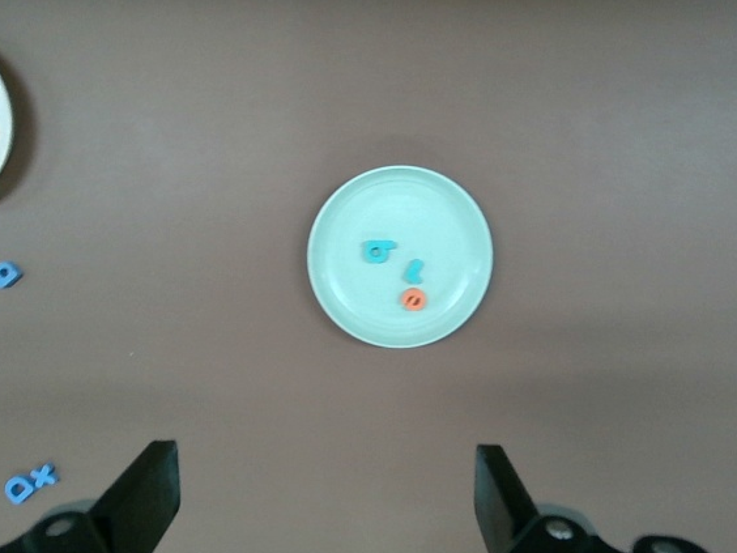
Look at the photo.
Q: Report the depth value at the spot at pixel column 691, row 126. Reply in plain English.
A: The spot at pixel column 691, row 126 sits 55.1 cm from the camera.
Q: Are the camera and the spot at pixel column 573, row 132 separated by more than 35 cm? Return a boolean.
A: true
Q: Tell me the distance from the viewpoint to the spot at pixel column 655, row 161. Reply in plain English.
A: In this image, the depth of the spot at pixel column 655, row 161 is roughly 55.5 cm.
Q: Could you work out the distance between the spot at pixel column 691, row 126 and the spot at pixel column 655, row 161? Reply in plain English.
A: The direct distance between the spot at pixel column 691, row 126 and the spot at pixel column 655, row 161 works out to 5.4 cm.
